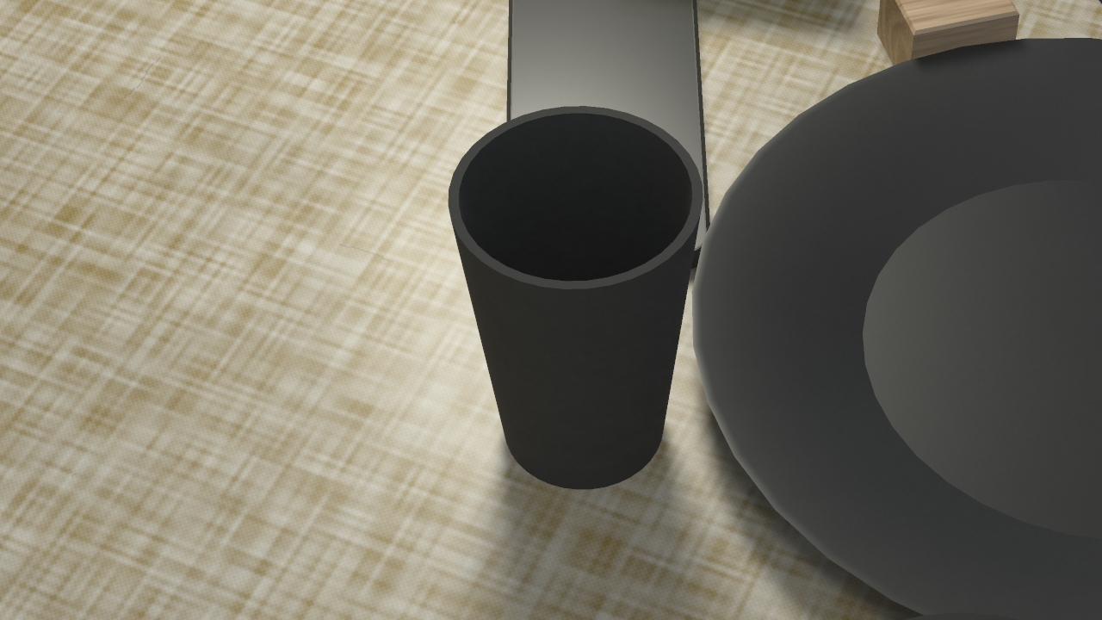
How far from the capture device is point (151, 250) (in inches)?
30.95

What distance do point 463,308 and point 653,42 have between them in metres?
0.137

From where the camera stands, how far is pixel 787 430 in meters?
0.707

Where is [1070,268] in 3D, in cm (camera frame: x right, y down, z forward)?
(17.1, -1.4, 76.1)

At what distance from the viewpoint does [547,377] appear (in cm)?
66.5

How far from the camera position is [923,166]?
78.7cm

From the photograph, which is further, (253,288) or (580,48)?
(580,48)

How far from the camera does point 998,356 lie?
2.419ft

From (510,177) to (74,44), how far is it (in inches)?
9.80

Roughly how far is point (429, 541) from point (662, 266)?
0.126 m

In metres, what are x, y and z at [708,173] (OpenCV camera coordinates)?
(0.055, -0.047, 0.801)

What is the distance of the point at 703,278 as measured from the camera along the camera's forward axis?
0.743m

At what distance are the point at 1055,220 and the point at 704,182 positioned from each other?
11.8 cm

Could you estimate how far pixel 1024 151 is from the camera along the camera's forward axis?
2.600 ft

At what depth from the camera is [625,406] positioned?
0.680 meters

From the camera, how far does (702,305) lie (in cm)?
73.6

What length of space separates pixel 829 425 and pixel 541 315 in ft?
0.394

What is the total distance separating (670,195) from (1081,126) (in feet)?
0.641

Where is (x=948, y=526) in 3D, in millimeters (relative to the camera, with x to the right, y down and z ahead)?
(118, 65, 688)

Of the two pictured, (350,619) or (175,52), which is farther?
(175,52)

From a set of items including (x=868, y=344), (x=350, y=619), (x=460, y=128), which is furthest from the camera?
(x=460, y=128)

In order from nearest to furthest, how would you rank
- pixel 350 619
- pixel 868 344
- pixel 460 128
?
pixel 350 619, pixel 868 344, pixel 460 128
